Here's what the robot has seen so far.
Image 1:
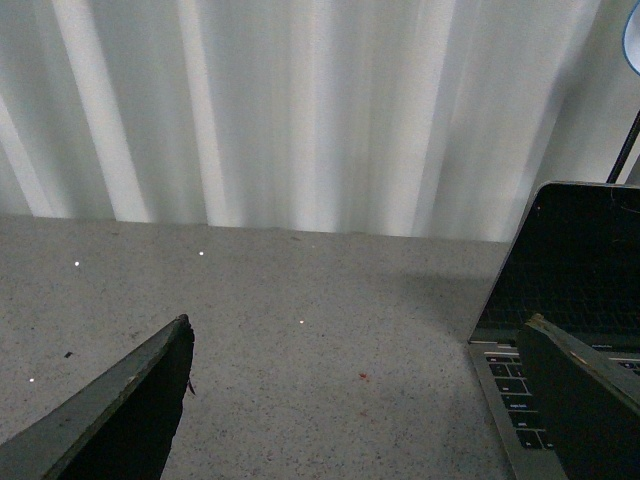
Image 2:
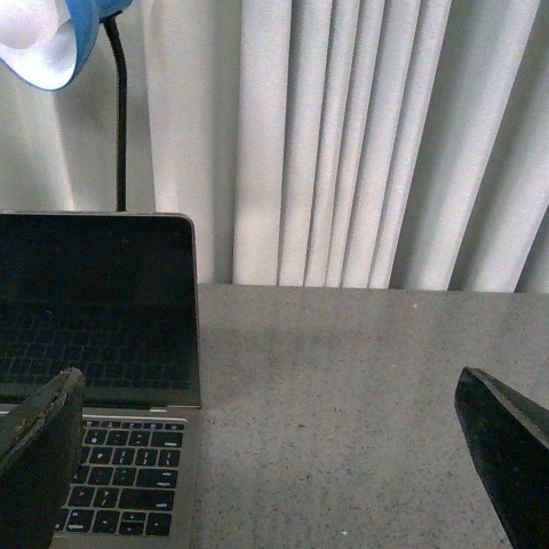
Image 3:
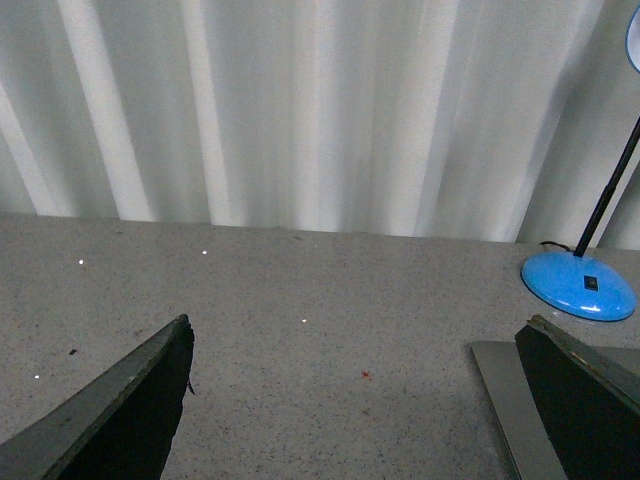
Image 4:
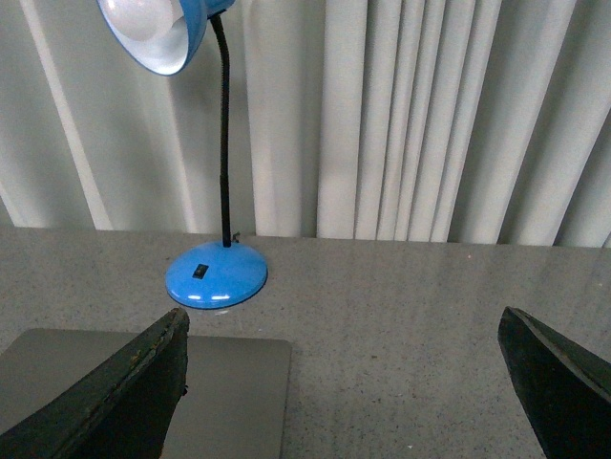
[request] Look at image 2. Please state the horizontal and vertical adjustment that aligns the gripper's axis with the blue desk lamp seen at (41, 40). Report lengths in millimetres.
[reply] left: 151 / up: 55
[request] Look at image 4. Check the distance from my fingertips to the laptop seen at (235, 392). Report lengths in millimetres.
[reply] 307
